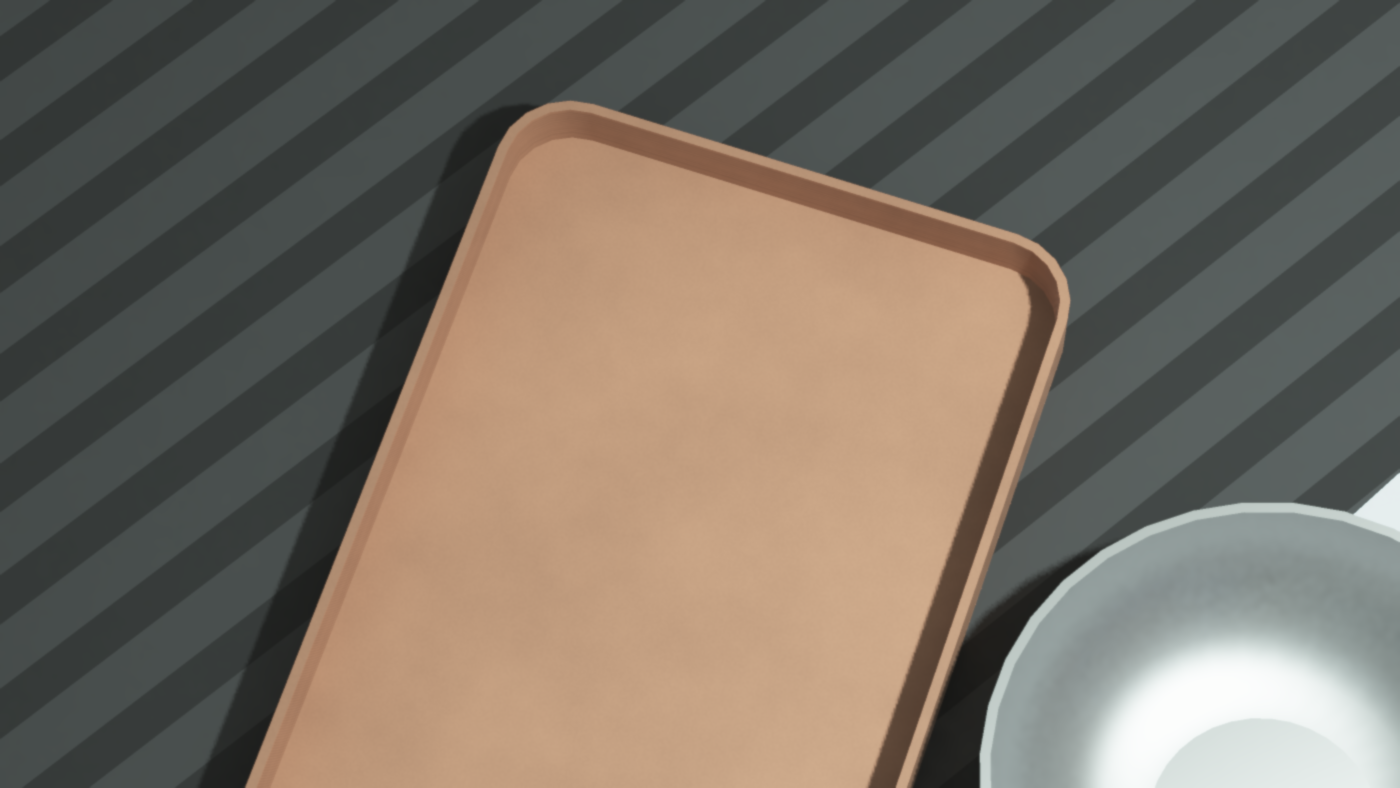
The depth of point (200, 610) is 159 cm.
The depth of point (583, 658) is 158 cm.
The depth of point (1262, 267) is 164 cm.
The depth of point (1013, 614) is 159 cm.
